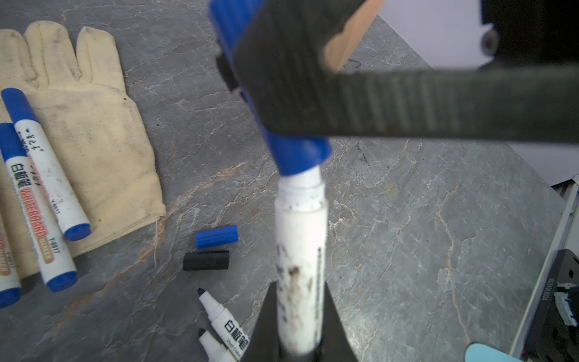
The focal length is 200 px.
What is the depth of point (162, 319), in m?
0.148
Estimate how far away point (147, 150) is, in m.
0.189
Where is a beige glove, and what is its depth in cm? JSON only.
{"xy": [73, 87], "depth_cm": 20.0}
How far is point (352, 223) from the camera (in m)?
0.228
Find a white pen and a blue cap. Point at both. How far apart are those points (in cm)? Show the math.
White pen: pixel (232, 335), depth ≈ 14.4 cm
Blue cap: pixel (220, 236), depth ≈ 17.3 cm
Gap in the image plane ≈ 6.0 cm
Depth gap = 17.3 − 14.4 = 2.9 cm
Total distance = √(gap in the image plane² + depth gap²) = √(6.0² + 2.9²) = 6.7 cm
